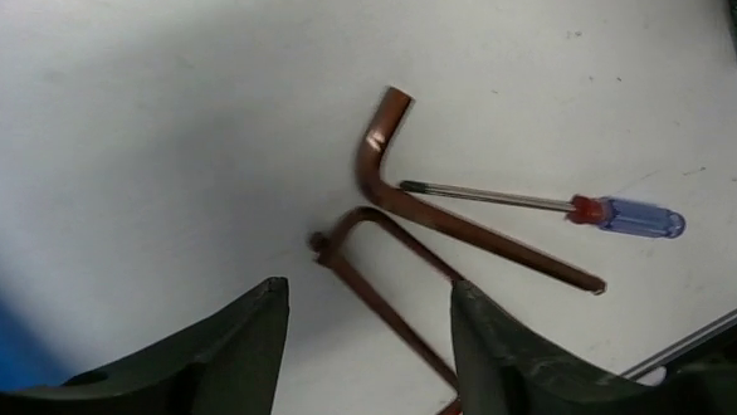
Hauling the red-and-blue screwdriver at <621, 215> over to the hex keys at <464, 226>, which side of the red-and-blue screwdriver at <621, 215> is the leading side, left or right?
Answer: Left.
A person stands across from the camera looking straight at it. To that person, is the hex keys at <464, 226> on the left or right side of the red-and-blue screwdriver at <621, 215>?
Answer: Right.
